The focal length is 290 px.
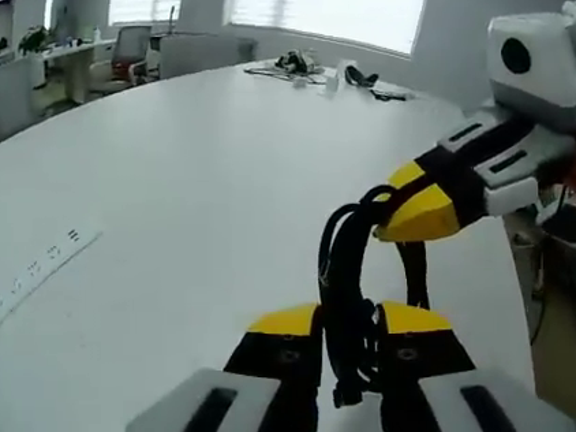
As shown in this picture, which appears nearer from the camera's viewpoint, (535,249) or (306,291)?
(306,291)

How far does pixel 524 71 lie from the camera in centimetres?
10.6

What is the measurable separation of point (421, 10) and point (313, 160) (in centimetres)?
181.6

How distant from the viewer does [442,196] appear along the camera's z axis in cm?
13.8

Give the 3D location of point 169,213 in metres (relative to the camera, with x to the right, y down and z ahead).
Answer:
(-0.172, 0.001, 0.392)

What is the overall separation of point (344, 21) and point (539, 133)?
2.226 metres

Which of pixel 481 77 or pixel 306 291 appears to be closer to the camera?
pixel 306 291

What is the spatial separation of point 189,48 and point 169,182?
1.200m

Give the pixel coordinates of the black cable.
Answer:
[344, 287]

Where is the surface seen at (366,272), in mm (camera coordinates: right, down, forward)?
(94, 71, 342)

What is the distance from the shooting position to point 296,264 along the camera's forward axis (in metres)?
0.348

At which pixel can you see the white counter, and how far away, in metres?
[178, 208], 0.404 metres

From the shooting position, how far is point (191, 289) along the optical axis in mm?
300

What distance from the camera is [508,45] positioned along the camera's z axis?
0.108m

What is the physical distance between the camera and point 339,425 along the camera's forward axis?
196mm

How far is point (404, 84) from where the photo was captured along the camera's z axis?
71.97 inches

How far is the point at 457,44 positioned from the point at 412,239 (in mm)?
2094

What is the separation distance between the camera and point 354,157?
23.61 inches

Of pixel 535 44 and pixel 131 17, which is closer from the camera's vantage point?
pixel 535 44
